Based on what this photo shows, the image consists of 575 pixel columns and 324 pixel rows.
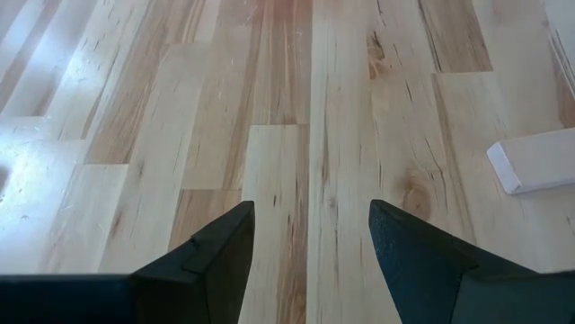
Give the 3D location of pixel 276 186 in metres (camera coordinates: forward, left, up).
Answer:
(0.194, 0.009, -0.015)

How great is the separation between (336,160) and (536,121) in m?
0.136

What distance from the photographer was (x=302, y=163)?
199mm

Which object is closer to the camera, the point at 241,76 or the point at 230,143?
the point at 230,143

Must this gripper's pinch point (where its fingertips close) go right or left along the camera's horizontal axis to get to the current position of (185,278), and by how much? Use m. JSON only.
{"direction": "left", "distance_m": 0.030}

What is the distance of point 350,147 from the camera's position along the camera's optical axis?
19.9 centimetres

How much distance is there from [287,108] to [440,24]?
14.6cm

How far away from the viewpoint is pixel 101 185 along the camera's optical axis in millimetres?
210

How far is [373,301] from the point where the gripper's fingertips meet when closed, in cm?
8.2

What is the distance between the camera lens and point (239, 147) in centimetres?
21.0

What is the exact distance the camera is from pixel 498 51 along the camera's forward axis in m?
0.218

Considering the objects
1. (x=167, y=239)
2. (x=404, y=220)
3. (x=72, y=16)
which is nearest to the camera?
(x=404, y=220)

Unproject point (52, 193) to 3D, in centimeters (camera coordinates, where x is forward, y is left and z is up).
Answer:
(21.2, 17.5, -2.1)

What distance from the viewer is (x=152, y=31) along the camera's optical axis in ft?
0.904

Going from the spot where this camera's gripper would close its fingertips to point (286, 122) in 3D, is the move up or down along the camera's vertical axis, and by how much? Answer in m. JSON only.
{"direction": "up", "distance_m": 0.050}

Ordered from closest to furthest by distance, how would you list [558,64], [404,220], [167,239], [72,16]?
[404,220] < [167,239] < [558,64] < [72,16]

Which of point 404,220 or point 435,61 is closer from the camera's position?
point 404,220

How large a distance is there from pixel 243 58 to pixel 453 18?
0.582ft

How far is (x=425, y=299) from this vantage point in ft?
0.235

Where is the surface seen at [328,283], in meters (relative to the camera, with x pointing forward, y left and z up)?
(0.165, -0.022, -0.067)

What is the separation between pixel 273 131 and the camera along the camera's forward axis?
8.35 inches

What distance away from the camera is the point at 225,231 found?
78 millimetres

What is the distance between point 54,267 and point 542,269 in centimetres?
29.2

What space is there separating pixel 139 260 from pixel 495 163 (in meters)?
0.231

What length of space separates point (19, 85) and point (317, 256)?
308 millimetres

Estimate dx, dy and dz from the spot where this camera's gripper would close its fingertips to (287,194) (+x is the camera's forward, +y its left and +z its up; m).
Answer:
(0.081, 0.012, -0.001)

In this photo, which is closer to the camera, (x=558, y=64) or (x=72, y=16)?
(x=558, y=64)
